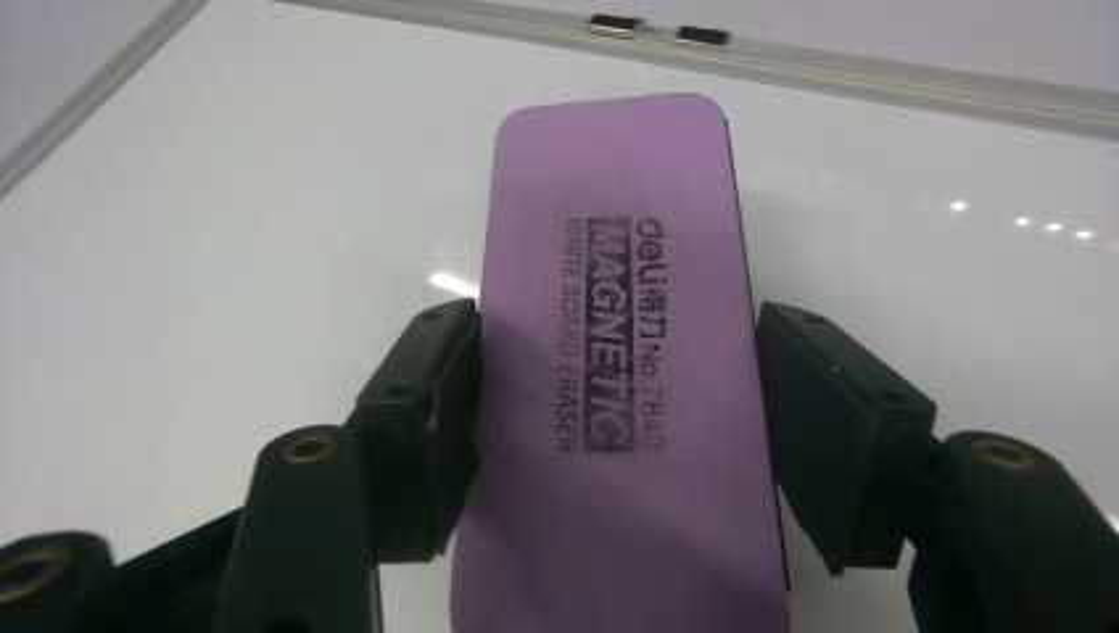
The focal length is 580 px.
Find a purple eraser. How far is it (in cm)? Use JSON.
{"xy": [618, 542], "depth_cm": 7.6}
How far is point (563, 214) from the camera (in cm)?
10.0
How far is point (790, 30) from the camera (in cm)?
20.8
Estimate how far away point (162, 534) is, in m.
0.15
